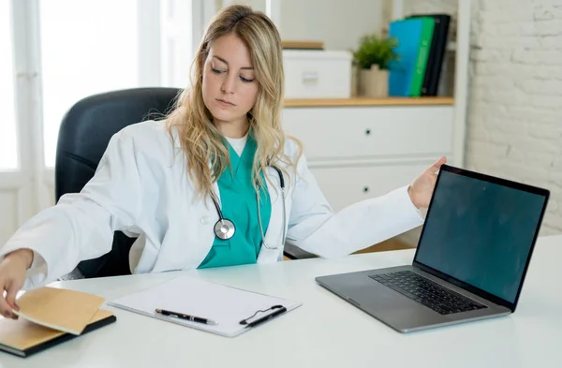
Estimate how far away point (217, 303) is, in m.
1.170
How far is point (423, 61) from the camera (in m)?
2.996
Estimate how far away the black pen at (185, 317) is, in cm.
110.4
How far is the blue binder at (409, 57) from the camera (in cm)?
307.8
